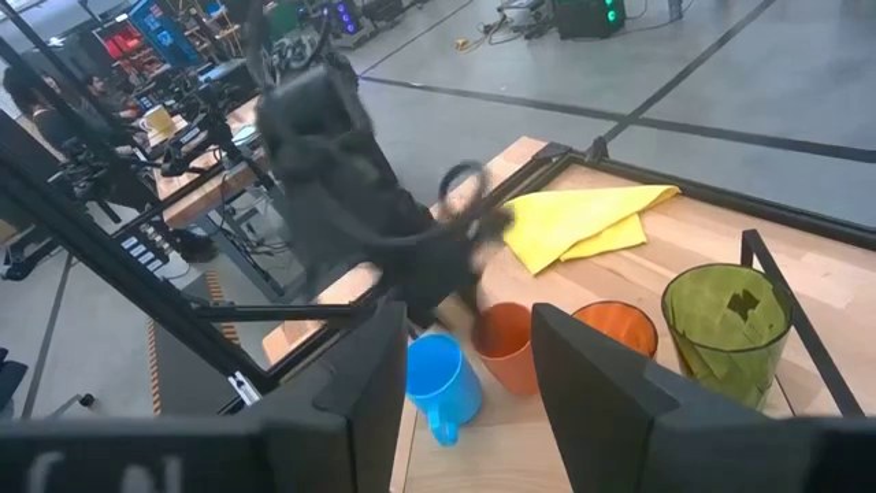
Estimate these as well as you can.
If the column index for the handle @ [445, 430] were accidentally copied from the orange cup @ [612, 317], would it be too large or too small, with columns numbered left to right? too large
Suppose someone pokes the orange cup so it slides left in the picture; does it go toward the centre or away from the centre of the frame? toward the centre
Which sits closer to the frame's right border: the green tumbler or the handle? the green tumbler
Suppose a robot drags the green tumbler a little to the right. Relative to the image, is that toward the centre or away from the centre? away from the centre
